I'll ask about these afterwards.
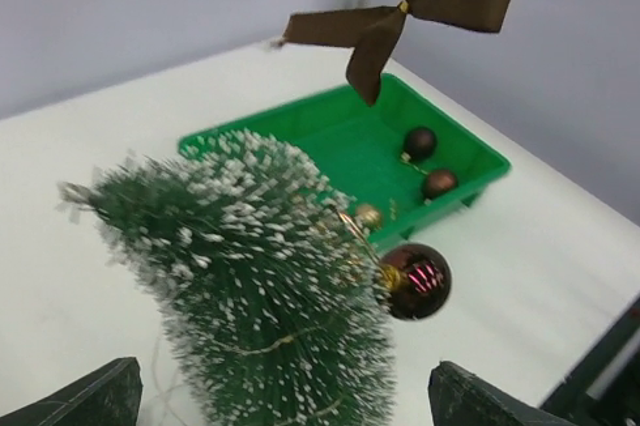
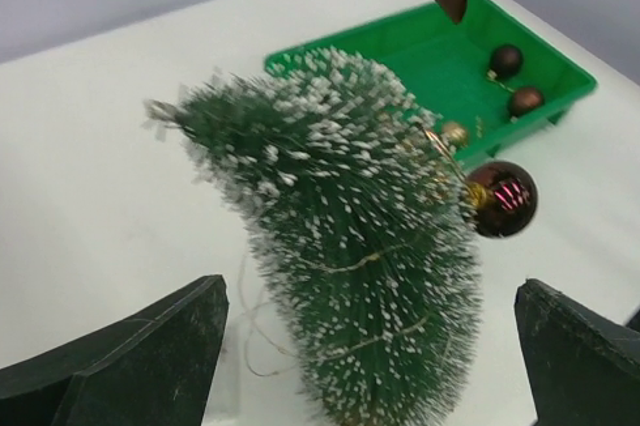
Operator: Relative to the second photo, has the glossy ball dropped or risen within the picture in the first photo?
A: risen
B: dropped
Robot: B
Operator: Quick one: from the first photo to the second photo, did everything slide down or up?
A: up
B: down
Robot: A
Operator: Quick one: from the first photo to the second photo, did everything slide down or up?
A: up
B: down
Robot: A
